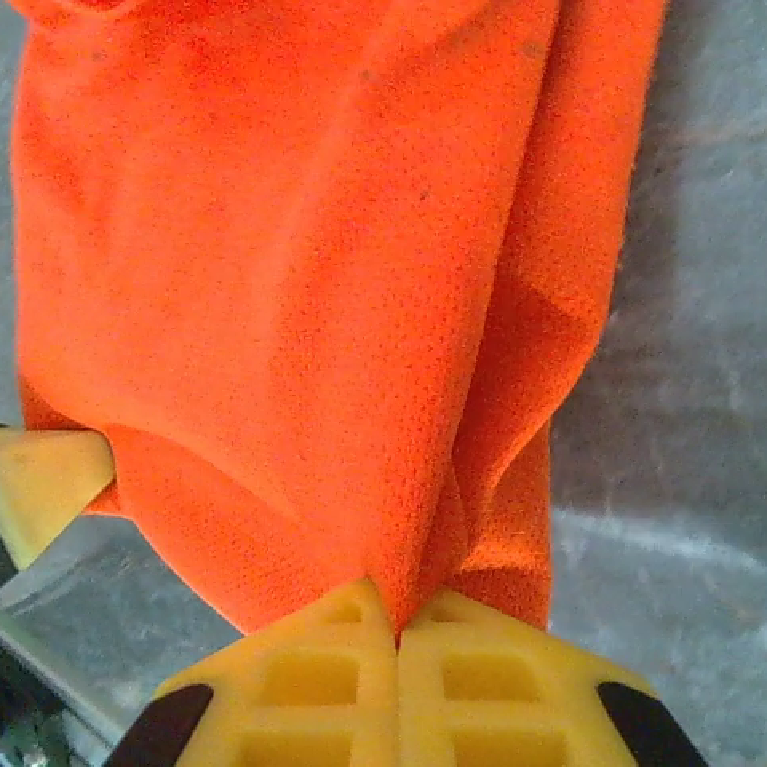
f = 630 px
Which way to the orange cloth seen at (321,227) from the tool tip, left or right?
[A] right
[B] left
B
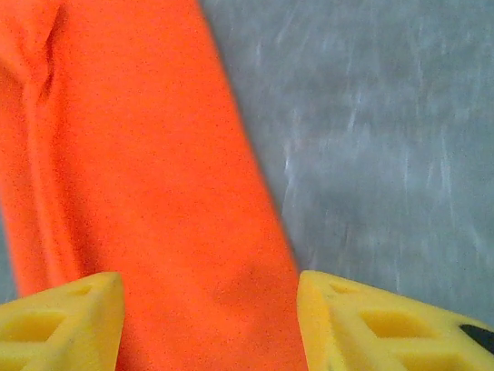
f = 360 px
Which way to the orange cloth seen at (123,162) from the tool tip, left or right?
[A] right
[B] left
B
